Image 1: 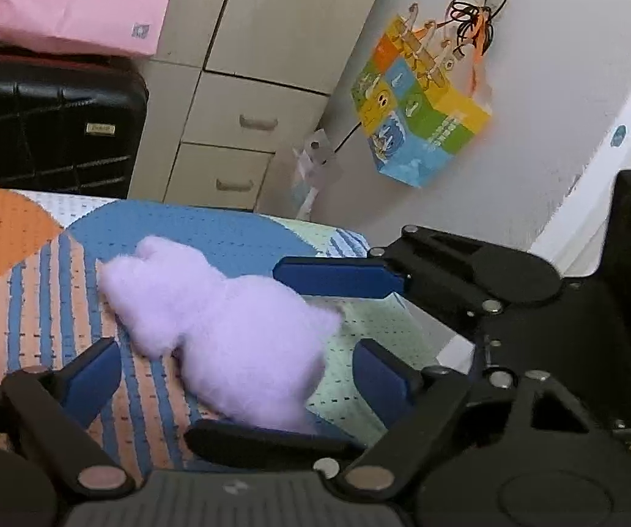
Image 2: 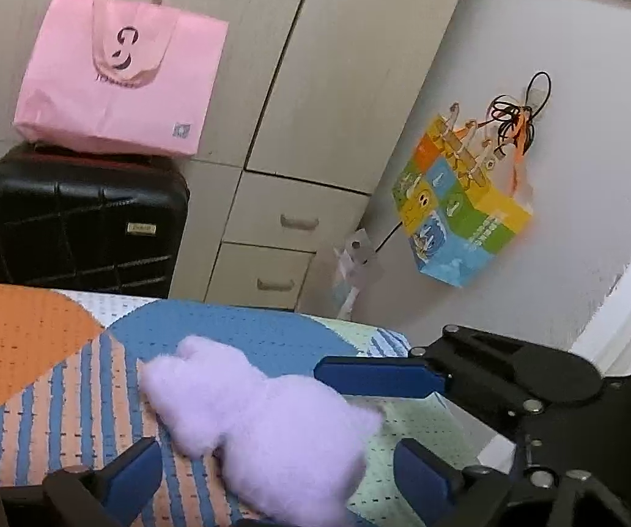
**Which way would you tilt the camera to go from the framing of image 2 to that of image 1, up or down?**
down

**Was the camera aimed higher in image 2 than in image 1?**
yes

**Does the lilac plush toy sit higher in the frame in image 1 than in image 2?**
yes

